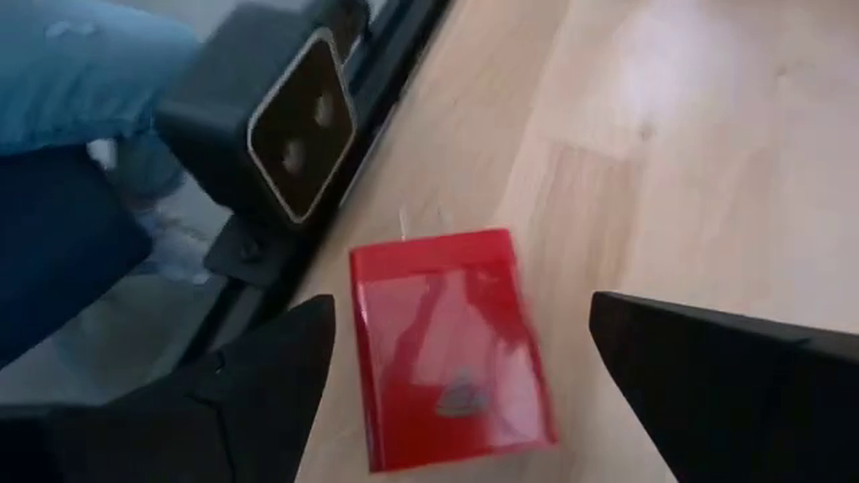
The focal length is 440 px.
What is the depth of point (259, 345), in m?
0.076
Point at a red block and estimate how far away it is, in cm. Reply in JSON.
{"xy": [450, 345], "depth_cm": 10.9}
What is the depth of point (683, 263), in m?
0.149
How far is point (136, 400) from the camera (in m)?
0.058
